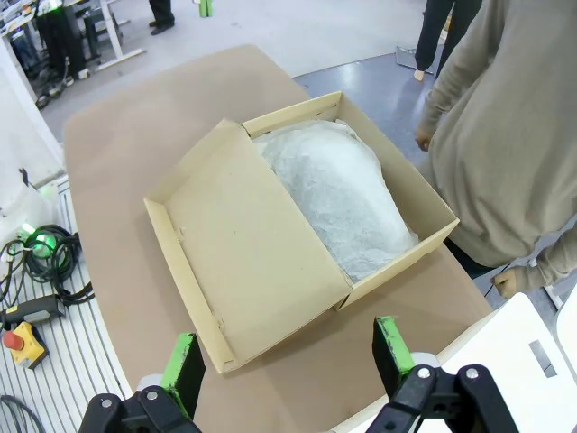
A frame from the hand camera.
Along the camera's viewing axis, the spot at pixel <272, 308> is 43.8 cm out.
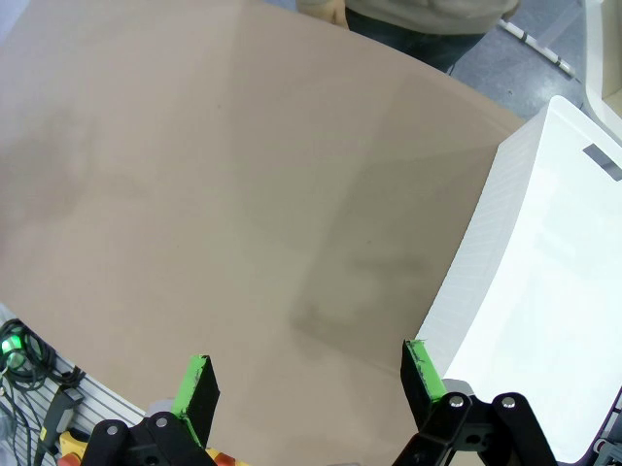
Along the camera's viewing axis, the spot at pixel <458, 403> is 8.8 cm out.
